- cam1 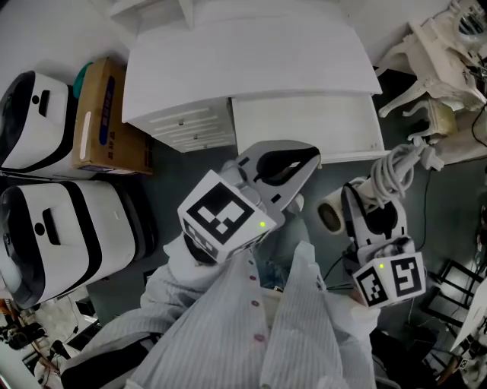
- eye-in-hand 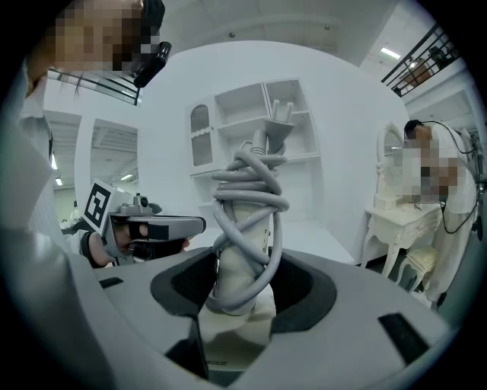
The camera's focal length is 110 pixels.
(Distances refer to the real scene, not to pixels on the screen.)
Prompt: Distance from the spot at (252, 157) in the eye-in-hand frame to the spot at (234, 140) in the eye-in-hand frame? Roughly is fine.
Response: Approx. 106 cm.

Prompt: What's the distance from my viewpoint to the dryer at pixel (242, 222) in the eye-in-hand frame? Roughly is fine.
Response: Approx. 9 cm.

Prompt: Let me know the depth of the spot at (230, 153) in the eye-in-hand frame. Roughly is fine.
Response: Approx. 105 cm.

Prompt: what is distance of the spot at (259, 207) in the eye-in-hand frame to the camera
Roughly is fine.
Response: Approx. 9 cm.

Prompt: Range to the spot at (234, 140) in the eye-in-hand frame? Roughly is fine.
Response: Approx. 103 cm.

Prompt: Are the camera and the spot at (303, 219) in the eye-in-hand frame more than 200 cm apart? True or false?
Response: False.

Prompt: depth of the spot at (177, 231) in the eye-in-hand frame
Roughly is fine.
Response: Approx. 13 cm.

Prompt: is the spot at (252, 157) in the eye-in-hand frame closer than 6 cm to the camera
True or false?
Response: False.

